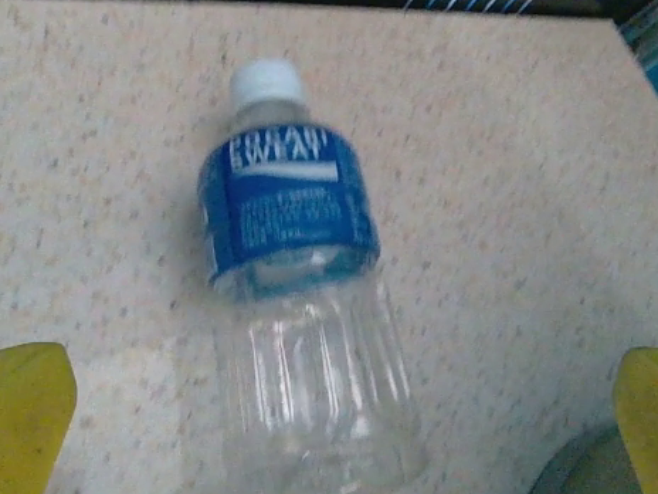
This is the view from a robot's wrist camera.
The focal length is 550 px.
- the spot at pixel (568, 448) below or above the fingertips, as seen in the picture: below
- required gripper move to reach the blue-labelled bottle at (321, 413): 8 millimetres to the left, then 108 millimetres down, then 80 millimetres forward
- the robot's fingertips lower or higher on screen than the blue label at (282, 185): lower
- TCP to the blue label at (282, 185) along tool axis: 91 millimetres
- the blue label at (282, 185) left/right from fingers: 20 millimetres to the left
